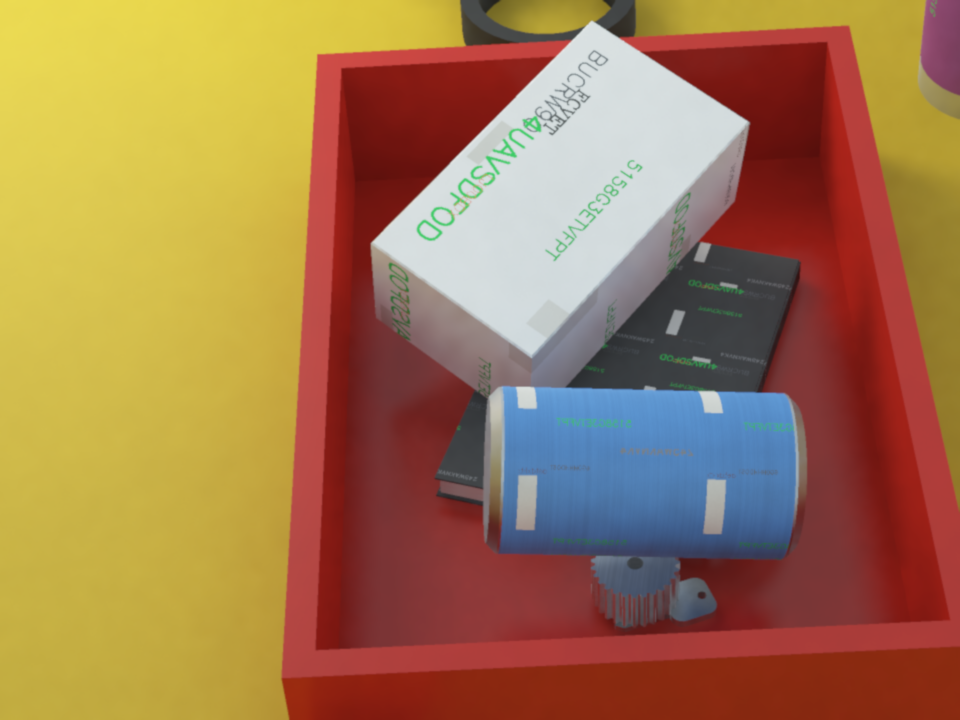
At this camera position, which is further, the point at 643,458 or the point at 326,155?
the point at 326,155

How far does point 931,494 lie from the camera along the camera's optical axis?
0.868m

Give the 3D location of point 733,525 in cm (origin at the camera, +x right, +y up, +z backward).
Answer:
(9.8, -6.4, -85.8)

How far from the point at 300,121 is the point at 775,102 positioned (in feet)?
0.826

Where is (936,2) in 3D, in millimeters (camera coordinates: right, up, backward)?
(229, 179, -1117)

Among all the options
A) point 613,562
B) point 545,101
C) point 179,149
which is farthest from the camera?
point 179,149

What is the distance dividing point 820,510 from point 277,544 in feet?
0.772

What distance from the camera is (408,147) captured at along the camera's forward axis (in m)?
1.118

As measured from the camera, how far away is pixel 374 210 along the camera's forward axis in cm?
111.6

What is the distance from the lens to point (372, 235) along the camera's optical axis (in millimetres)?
1103

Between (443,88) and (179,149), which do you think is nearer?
(443,88)

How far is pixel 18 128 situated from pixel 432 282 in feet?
1.110

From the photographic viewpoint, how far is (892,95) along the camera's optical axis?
1.164m

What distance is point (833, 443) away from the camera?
0.987m

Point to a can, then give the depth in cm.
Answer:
[643, 473], 85.1 cm

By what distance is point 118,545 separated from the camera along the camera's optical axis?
972 millimetres

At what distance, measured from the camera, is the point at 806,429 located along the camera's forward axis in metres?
0.994

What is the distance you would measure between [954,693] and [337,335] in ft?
1.039
